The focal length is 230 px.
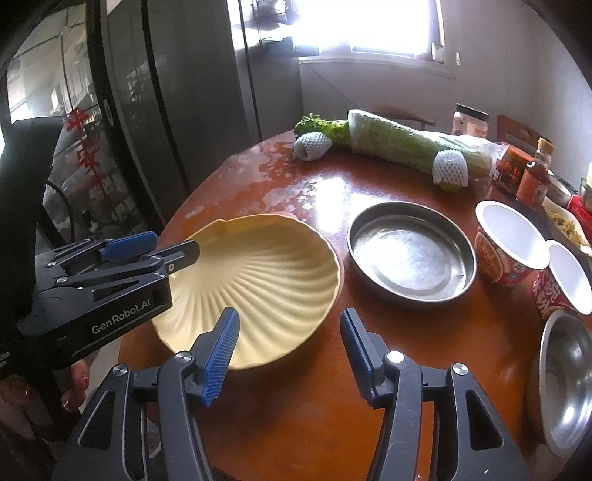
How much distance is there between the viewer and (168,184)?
47.50 inches

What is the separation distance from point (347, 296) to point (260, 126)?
0.900 m

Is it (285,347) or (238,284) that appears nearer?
(285,347)

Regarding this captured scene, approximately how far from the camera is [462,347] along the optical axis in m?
0.139

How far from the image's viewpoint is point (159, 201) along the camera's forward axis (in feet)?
4.512

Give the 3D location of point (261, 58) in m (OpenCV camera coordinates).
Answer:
(-0.130, -0.814, 0.692)

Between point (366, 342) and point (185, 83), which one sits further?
point (185, 83)

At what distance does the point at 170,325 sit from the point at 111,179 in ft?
5.342

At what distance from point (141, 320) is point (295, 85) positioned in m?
1.371

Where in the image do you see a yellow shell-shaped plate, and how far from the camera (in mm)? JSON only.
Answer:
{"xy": [266, 281], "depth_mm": 183}

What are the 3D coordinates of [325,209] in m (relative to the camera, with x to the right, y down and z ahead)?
(0.042, -0.055, 0.285)

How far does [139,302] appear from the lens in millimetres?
87

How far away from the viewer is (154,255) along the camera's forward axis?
0.127 m

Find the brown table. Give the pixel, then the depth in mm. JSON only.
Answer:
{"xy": [315, 400], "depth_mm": 133}

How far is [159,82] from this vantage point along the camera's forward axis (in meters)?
0.712

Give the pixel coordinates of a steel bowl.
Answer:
[566,377]

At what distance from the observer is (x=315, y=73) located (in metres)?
1.037

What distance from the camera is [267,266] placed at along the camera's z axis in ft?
0.640

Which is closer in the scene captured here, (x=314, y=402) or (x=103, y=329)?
(x=103, y=329)

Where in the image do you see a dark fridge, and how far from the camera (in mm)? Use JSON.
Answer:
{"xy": [167, 93], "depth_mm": 751}

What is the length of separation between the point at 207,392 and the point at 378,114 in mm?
1365

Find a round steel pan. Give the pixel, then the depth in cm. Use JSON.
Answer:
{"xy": [411, 252], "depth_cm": 22.0}
